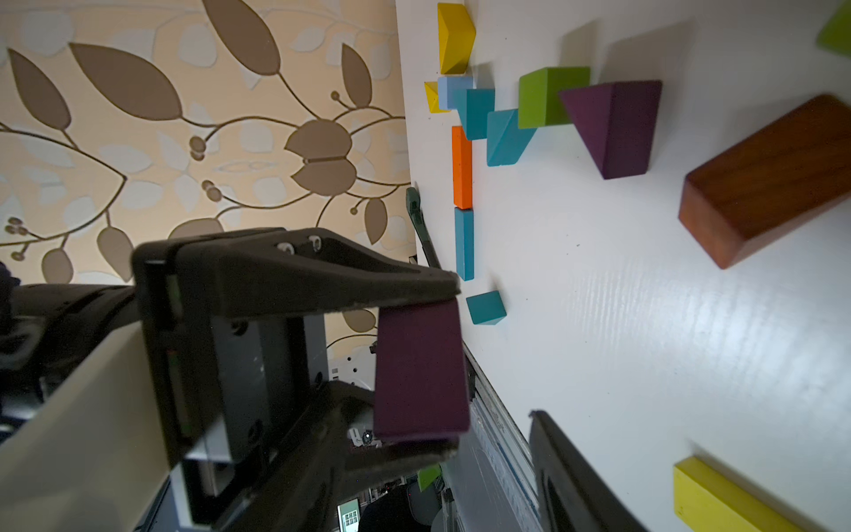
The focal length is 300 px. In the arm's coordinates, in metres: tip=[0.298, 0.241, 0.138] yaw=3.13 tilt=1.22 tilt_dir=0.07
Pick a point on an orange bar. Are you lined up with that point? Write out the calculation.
Orange bar: pixel (462, 198)
Where the gripper would land if lowered vertically: (715, 326)
Gap right in the image ≈ -0.244 m
Gap up in the image ≈ -0.024 m (measured in the arm's xy plane; from this camera angle, the point appears above the landing spot)
Image right, in the arm's axes = (cos(yaw), sin(yaw)) = (cos(3.13), sin(3.13)) = (-1.000, 0.012)
Image up, in the arm's axes = (-sin(yaw), cos(yaw)) = (-0.012, -1.000)
Move = gap right × image right + gap up × image up = -0.244 × (-1.000, 0.012) + (-0.024) × (-0.012, -1.000) = (0.244, 0.021) m
Target = tip + move = (0.298, 0.241) + (0.244, 0.021) = (0.542, 0.262) m
Distance to move = √(0.244² + 0.021²) = 0.245 m
Lined up (within 0.02 m)? 0.245 ≥ 0.02, so no
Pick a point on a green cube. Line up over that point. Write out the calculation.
Green cube: pixel (542, 111)
Where the gripper would land if lowered vertically: (715, 326)
Gap right in the image ≈ -0.105 m
Gap up in the image ≈ 0.073 m
Image right, in the arm's axes = (cos(yaw), sin(yaw)) = (cos(3.13), sin(3.13)) = (-1.000, 0.012)
Image up, in the arm's axes = (-sin(yaw), cos(yaw)) = (-0.012, -1.000)
Move = gap right × image right + gap up × image up = -0.105 × (-1.000, 0.012) + 0.073 × (-0.012, -1.000) = (0.104, -0.074) m
Target = tip + move = (0.298, 0.241) + (0.104, -0.074) = (0.402, 0.167) m
Distance to move = √(0.104² + (-0.074)²) = 0.128 m
Lined up before moving (within 0.02 m)? 0.128 ≥ 0.02, so no
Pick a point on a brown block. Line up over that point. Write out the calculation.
Brown block: pixel (781, 176)
Where the gripper would land if lowered vertically: (715, 326)
Gap right in the image ≈ 0.004 m
Gap up in the image ≈ 0.067 m
Image right, in the arm's axes = (cos(yaw), sin(yaw)) = (cos(3.13), sin(3.13)) = (-1.000, 0.012)
Image up, in the arm's axes = (-sin(yaw), cos(yaw)) = (-0.012, -1.000)
Move = gap right × image right + gap up × image up = 0.004 × (-1.000, 0.012) + 0.067 × (-0.012, -1.000) = (-0.005, -0.067) m
Target = tip + move = (0.298, 0.241) + (-0.005, -0.067) = (0.293, 0.174) m
Distance to move = √((-0.005)² + (-0.067)²) = 0.067 m
Lined up before moving (within 0.02 m)? 0.067 ≥ 0.02, so no
